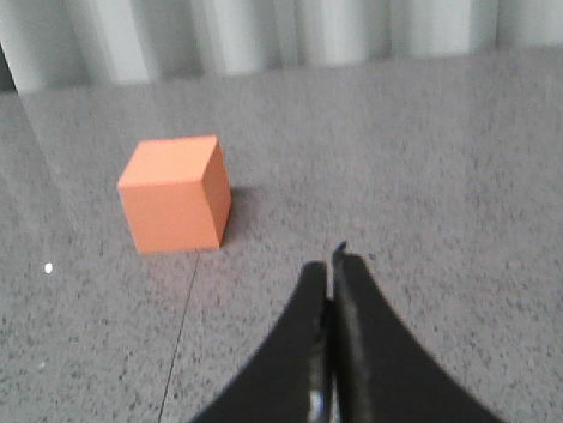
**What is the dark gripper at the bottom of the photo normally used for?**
Grasping and picking up objects.

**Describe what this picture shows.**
A block sits on a speckled surface in front of a pale, ridged backdrop, with dark, blurry gripper fingers in the foreground.

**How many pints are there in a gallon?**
There are eight pints in a gallon.

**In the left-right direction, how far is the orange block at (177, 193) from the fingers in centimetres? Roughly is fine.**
Left: 11 cm.

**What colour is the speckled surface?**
The speckled surface is grey.

